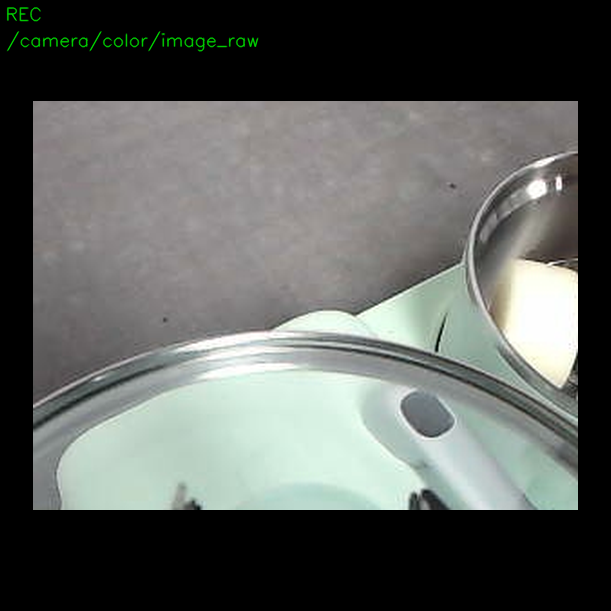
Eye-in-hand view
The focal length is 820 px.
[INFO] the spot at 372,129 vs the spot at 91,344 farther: the spot at 372,129
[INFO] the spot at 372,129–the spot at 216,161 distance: 4.6 inches
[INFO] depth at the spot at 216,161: 22.8 inches
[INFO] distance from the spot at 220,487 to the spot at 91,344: 8.7 inches
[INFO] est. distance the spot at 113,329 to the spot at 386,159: 9.0 inches
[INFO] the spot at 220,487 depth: 11.5 inches
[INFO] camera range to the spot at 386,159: 23.1 inches
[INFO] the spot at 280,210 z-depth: 21.8 inches
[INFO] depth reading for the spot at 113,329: 19.4 inches
